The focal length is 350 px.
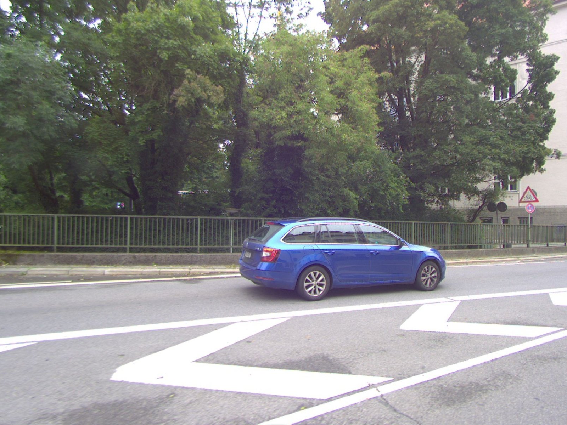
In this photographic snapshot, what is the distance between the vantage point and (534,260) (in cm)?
1313

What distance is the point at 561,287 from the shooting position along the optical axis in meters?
7.87

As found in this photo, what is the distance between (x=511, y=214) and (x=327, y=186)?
2034cm

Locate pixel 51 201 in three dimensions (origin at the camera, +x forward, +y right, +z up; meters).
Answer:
(15.17, -10.17, 0.46)

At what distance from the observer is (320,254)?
633 cm

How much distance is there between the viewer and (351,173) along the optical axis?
17.1 metres

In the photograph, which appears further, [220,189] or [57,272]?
[220,189]

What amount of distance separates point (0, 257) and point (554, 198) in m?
35.0

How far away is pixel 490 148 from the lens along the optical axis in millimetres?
17049

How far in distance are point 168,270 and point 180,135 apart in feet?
26.5

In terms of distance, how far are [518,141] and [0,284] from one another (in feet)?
67.6

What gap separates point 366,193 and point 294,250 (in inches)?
499

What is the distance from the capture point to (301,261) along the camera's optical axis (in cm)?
610

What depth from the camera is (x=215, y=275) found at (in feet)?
28.2

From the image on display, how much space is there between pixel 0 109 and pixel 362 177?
14082 millimetres

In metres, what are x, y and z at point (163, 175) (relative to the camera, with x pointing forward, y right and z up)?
(15.02, -5.21, 1.53)

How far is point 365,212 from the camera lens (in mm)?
19278

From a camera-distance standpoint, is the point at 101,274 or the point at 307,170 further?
the point at 307,170

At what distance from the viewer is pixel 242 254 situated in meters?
6.00

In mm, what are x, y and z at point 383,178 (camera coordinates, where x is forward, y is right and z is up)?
(17683, 5024, 1639)

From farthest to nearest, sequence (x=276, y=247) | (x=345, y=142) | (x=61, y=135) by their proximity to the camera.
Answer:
(x=61, y=135), (x=345, y=142), (x=276, y=247)

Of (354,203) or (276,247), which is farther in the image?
(354,203)

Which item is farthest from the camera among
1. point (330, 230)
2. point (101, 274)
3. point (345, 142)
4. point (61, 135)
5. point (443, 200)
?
point (443, 200)
